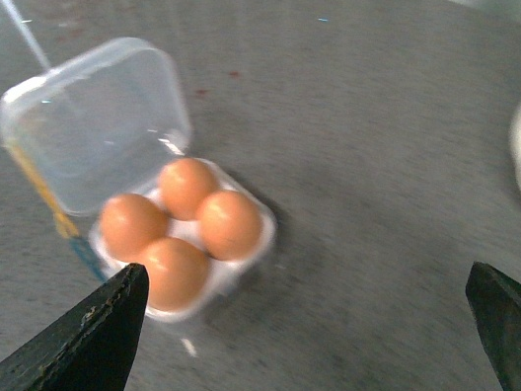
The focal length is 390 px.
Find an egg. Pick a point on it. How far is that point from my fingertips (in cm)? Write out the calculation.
Where the fingertips would meet: at (299, 274), depth ≈ 10.0 cm
Egg: at (186, 181), depth ≈ 25.9 cm
Forward = object depth − fingertip depth = 25.9 − 10.0 = 15.9 cm
Right of the fingertips ≈ -6.1 cm
Down from the fingertips ≈ -2.6 cm
Distance = √(forward² + right² + down²) = √(15.9² + (-6.1)² + (-2.6)²) = 17.2 cm
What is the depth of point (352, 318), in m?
0.240
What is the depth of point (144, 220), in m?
0.246
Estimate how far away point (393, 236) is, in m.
0.274
